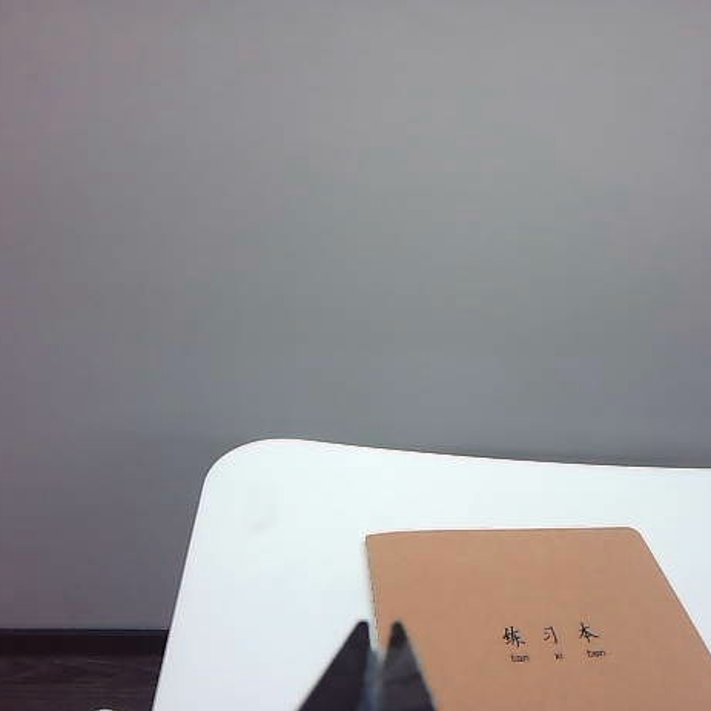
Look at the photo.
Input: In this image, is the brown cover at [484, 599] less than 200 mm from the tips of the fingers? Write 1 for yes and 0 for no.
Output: 0
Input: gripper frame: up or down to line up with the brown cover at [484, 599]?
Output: down
